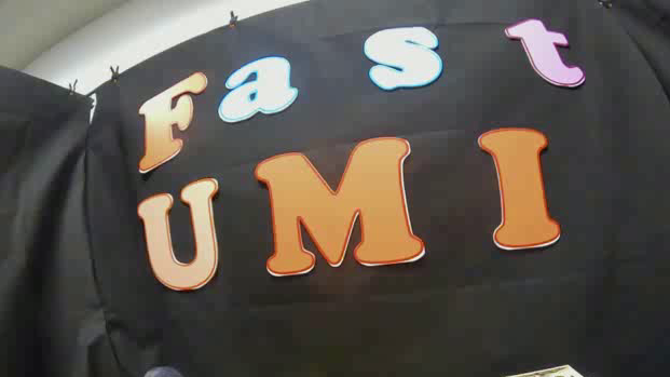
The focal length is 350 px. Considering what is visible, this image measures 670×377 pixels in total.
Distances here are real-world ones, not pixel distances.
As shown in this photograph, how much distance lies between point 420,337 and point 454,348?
8.2 cm

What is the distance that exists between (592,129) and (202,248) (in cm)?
104.0

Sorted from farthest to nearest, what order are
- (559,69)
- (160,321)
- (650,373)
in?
1. (160,321)
2. (559,69)
3. (650,373)

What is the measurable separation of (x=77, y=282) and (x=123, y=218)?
0.288m

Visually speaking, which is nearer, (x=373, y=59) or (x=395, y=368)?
(x=395, y=368)

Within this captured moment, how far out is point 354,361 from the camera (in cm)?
68.8

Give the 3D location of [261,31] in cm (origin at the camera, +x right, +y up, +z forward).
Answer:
(-23.5, 58.2, 100.1)

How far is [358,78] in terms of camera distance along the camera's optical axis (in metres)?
0.854

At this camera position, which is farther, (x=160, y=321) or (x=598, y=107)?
(x=160, y=321)

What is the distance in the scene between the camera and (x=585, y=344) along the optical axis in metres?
0.581

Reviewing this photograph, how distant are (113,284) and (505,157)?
3.804 ft

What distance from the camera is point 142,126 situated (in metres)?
1.045

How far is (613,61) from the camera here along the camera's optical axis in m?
0.724

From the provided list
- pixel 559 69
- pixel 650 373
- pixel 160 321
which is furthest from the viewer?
pixel 160 321

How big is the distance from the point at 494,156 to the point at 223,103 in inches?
28.11

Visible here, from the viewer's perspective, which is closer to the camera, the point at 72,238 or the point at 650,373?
the point at 650,373

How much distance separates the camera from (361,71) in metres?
0.857

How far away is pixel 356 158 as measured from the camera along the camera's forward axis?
2.599 ft

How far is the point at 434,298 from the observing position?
27.05 inches

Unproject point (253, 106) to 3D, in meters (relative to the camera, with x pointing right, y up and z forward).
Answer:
(-0.216, 0.260, 0.912)

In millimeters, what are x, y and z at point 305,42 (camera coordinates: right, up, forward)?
(-91, 486, 933)

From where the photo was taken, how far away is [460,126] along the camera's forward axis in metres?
0.766

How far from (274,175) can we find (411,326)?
1.649 ft
